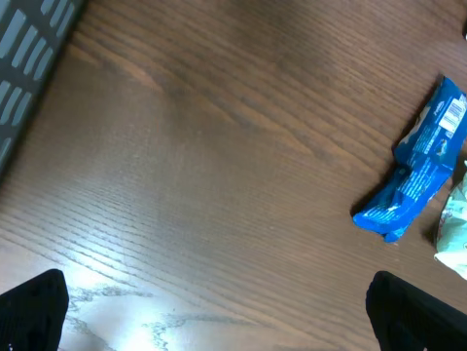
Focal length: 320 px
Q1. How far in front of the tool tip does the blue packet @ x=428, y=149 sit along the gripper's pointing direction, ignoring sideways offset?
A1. Around 21.0 centimetres forward.

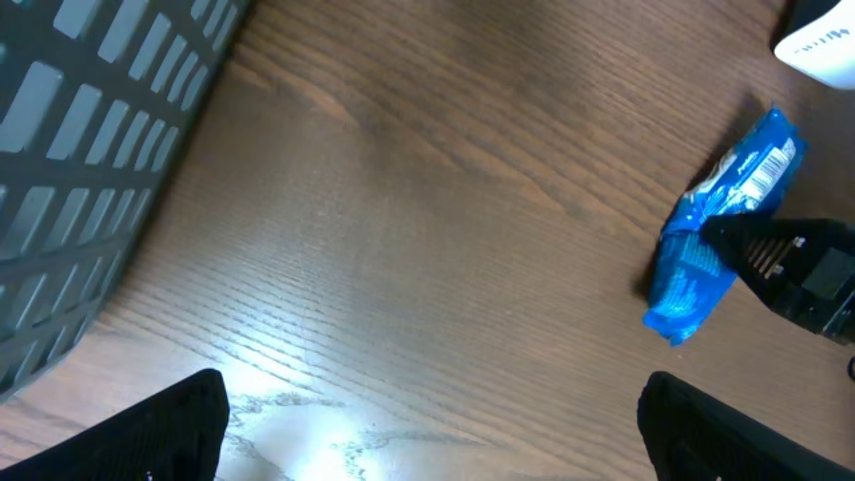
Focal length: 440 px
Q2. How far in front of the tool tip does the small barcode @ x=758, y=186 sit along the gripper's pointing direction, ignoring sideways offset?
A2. Around 22.2 centimetres forward.

